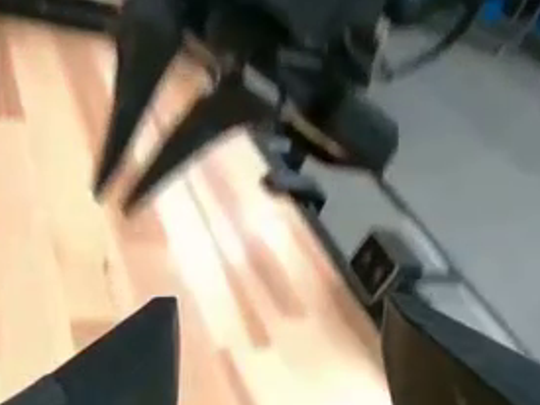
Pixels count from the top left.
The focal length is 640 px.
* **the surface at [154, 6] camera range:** 10.3 inches.
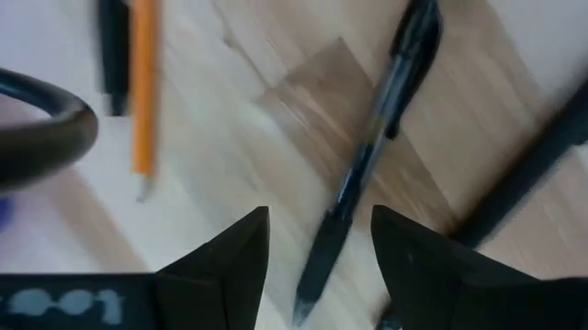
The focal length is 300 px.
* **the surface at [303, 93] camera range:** 4.4 inches.
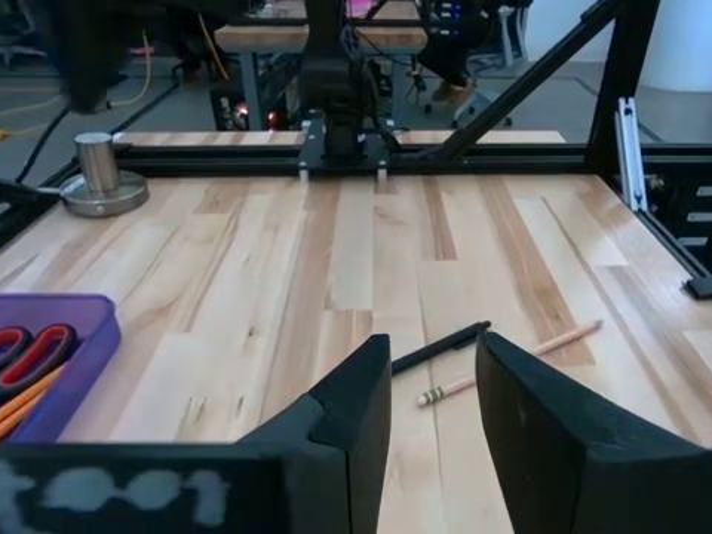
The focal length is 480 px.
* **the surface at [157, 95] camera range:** 145.8 inches.
